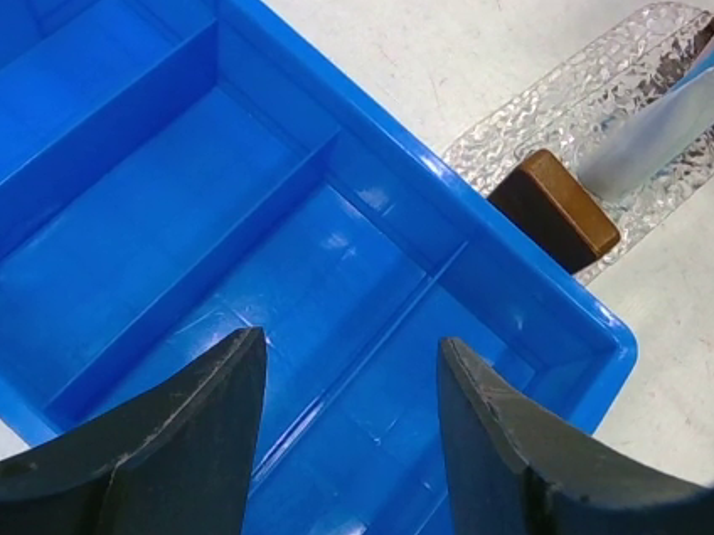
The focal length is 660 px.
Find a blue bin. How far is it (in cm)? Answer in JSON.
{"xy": [101, 169], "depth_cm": 33.9}
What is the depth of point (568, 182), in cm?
32.0
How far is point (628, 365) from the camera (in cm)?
29.6
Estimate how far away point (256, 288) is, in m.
0.348
